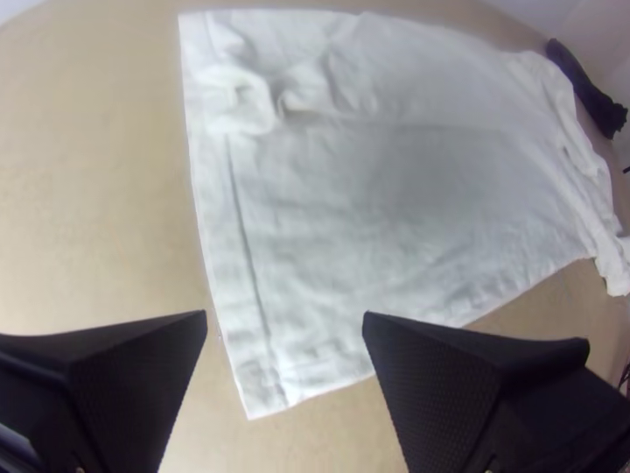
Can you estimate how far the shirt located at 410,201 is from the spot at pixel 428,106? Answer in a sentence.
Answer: The Euclidean distance from the spot at pixel 428,106 to the shirt located at 410,201 measures 10.2 centimeters.
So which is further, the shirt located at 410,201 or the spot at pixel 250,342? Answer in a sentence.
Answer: Given the shirt located at 410,201 and the spot at pixel 250,342, the farther one from the lens is the shirt located at 410,201.
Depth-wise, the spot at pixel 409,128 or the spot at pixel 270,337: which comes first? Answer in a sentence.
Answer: Of the spot at pixel 409,128 and the spot at pixel 270,337, the shallower in depth is the spot at pixel 270,337.
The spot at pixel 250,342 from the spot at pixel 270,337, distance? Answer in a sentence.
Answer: A straight line from the spot at pixel 250,342 to the spot at pixel 270,337 would be 1.1 centimeters long.
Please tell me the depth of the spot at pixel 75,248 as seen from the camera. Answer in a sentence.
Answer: The camera is separated from the spot at pixel 75,248 by 13.6 centimeters.
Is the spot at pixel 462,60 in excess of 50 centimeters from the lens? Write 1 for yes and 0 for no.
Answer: 0
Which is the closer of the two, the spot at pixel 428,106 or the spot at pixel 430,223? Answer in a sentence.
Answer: Weighing the spot at pixel 428,106 against the spot at pixel 430,223 for camera distance, the nearer is the spot at pixel 430,223.
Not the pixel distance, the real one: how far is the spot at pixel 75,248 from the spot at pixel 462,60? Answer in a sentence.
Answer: The distance of the spot at pixel 75,248 from the spot at pixel 462,60 is about 41.4 centimeters.
